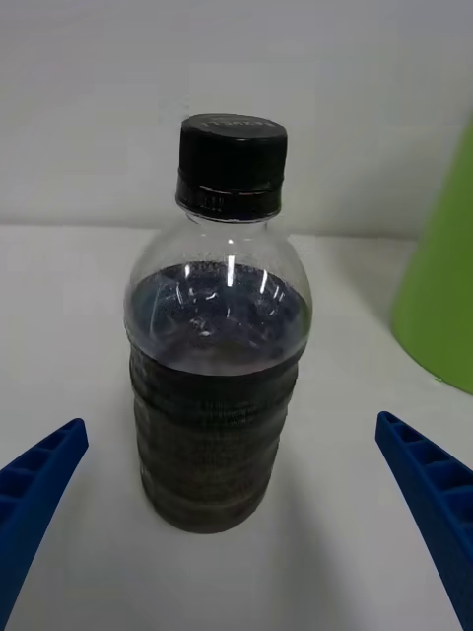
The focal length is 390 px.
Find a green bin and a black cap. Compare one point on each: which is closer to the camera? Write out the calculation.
Green bin: pixel (439, 296), depth ≈ 28.1 cm
Black cap: pixel (232, 150), depth ≈ 9.9 cm
Depths: 9.9 < 28.1
Answer: black cap
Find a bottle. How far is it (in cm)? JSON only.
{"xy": [218, 370], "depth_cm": 12.3}
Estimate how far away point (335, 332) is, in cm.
33.8
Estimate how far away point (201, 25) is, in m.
0.345
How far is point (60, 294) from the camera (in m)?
0.340
